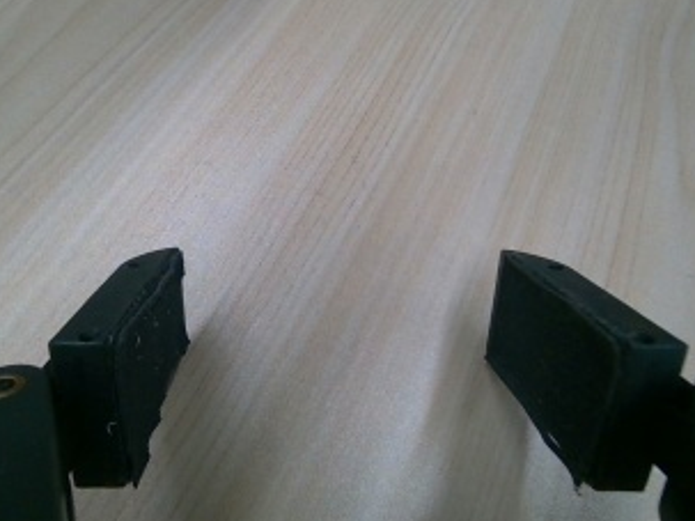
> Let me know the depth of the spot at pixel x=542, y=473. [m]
Approximately 0.100m
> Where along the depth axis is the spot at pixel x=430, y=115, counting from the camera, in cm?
Approximately 14.4cm
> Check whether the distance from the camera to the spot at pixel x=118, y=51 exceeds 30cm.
No
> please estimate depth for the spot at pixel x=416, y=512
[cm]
Approximately 9.4cm
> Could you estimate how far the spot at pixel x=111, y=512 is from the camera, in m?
Approximately 0.088m
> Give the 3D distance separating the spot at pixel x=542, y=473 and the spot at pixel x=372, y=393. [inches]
Approximately 1.4in
